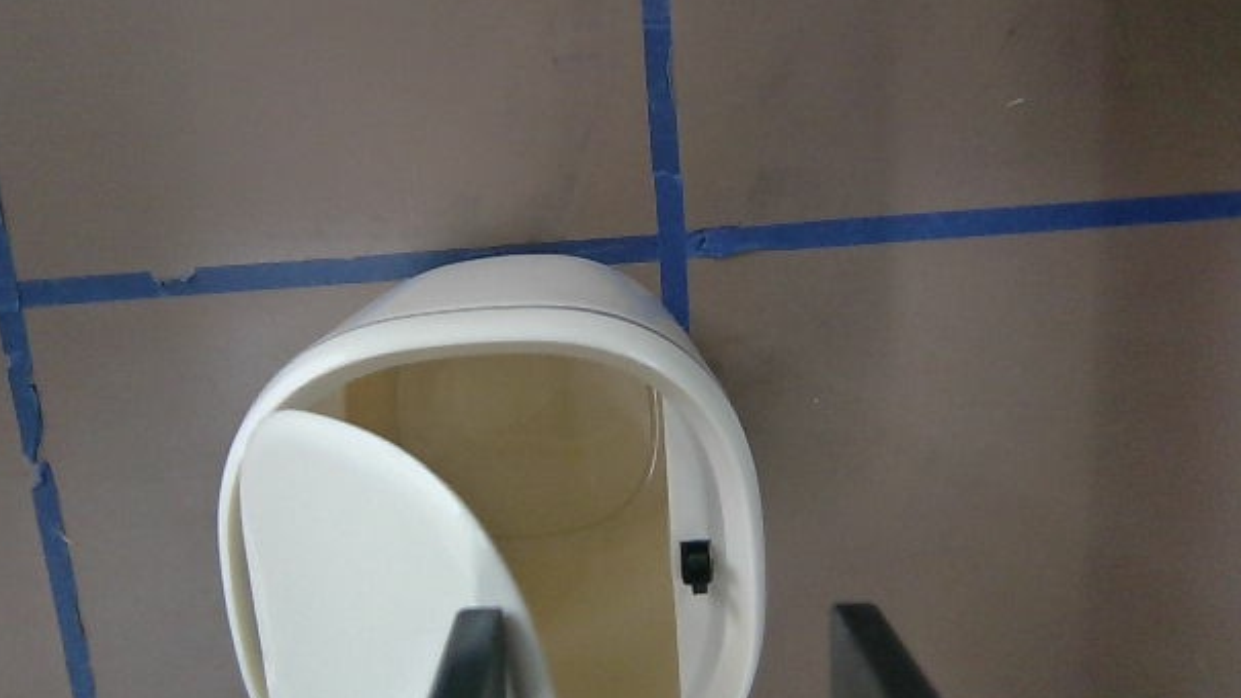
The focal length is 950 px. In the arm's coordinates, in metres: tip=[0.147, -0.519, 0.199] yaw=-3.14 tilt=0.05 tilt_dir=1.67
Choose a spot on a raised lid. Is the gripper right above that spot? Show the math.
Raised lid: at (355, 579)
Going straight down, the gripper lands at: (626, 392)
Gap right in the picture ≈ -0.063 m
Gap up in the picture ≈ -0.003 m
Picture right, in the arm's axes = (cos(yaw), sin(yaw)) = (cos(-3.14), sin(-3.14)) = (-1.000, -0.002)
Picture up, in the arm's axes = (-sin(yaw), cos(yaw)) = (0.002, -1.000)
Move = gap right * picture right + gap up * picture up = -0.063 * (-1.000, -0.002) + (-0.003) * (0.002, -1.000) = (0.063, 0.003) m
Target = tip + move = (0.147, -0.519) + (0.063, 0.003) = (0.210, -0.516) m
Length of the move = sqrt(0.063^2 + 0.003^2) = 0.063 m
Lined up (within 0.02 m)? 0.063 >= 0.02, so no
